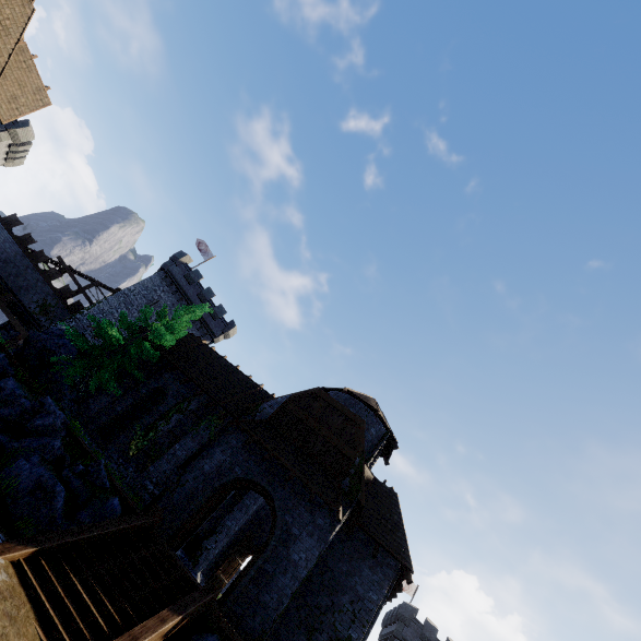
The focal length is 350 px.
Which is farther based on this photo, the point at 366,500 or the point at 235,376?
the point at 235,376

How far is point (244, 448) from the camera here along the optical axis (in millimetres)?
16075

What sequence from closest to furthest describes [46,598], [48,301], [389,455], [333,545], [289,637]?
1. [46,598]
2. [289,637]
3. [333,545]
4. [389,455]
5. [48,301]

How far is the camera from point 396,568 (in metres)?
15.8

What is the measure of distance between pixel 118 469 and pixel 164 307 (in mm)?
8994

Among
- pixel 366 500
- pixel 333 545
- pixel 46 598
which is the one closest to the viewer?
pixel 46 598

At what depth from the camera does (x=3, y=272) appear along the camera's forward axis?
3347cm

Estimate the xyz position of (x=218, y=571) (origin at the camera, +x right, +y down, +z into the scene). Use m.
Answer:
(-6.03, 14.92, 21.37)

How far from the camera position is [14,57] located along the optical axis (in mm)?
18154

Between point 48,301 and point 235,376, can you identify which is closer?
point 235,376

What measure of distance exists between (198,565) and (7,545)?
1484 centimetres

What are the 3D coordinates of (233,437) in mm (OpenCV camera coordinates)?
(-4017, 5369, 16355)

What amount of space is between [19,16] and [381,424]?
89.1 ft

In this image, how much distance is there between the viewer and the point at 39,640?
6.73m

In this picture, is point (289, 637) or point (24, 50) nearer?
point (289, 637)

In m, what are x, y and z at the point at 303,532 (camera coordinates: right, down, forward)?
(-0.67, 8.21, 13.84)

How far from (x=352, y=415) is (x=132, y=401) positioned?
12.9 m

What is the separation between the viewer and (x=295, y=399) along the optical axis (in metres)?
18.0

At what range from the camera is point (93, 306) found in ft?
118

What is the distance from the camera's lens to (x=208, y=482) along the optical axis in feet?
49.2

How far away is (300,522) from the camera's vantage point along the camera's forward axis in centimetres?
1412

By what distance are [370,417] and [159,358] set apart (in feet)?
45.0

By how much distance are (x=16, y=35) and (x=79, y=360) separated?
15.2m
